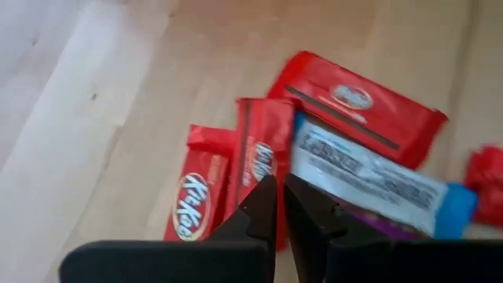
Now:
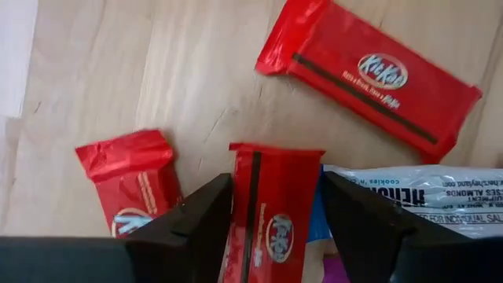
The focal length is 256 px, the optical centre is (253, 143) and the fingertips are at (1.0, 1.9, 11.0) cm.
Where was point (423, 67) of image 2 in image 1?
[385, 94]
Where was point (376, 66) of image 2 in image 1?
[346, 93]
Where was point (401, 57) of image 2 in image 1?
[367, 88]
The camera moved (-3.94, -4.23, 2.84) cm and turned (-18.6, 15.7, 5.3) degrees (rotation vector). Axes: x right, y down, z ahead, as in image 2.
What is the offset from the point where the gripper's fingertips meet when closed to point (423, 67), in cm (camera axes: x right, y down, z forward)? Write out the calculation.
Match in image 1: (385, 94)
Lens distortion: small
With the camera's turn undone = (385, 94) rotated by (18.6, -15.7, -5.3) degrees = (307, -1)
Parallax in x = 307 - 423 = -116 px
Pixels from centre = 307 - 253 = 54 px
Depth = (focal length * move right - pixels from centre * move ahead) / parallax = (256 * (-3.94) - 54 * 2.84) / (-116) = (-1008.64 - 153.36) / (-116) = -1162 / (-116) = 10.0 cm
Right of the camera = (x - centre x) * depth / focal length = (423 - 253) * 10.0 / 256 = 6.6 cm
Down from the camera = (y - centre y) * depth / focal length = (67 - 143) * 10.0 / 256 = -3.0 cm
Offset = (right, down, depth) - fingertips = (6.6, -3.0, 10.0) - (1.0, 1.9, 11.0) = (5.6, -4.9, -1.0) cm
Would closing now pinch that exact spot? no
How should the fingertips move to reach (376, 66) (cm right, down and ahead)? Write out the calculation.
Match in image 1: (346, 93)
Lens distortion: small
With the camera's turn undone = (346, 93) rotated by (18.6, -15.7, -5.3) degrees = (269, -3)
Parallax in x = 269 - 376 = -107 px
Pixels from centre = 269 - 253 = 16 px
Depth = (focal length * move right - pixels from centre * move ahead) / parallax = (256 * (-3.94) - 16 * 2.84) / (-107) = (-1008.64 - 45.44) / (-107) = -1054.08 / (-107) = 9.9 cm
Right of the camera = (x - centre x) * depth / focal length = (376 - 253) * 9.9 / 256 = 4.8 cm
Down from the camera = (y - centre y) * depth / focal length = (66 - 143) * 9.9 / 256 = -3.0 cm
Offset = (right, down, depth) - fingertips = (4.8, -3.0, 9.9) - (1.0, 1.9, 11.0) = (3.8, -4.9, -1.1) cm
Would closing now pinch that exact spot? no
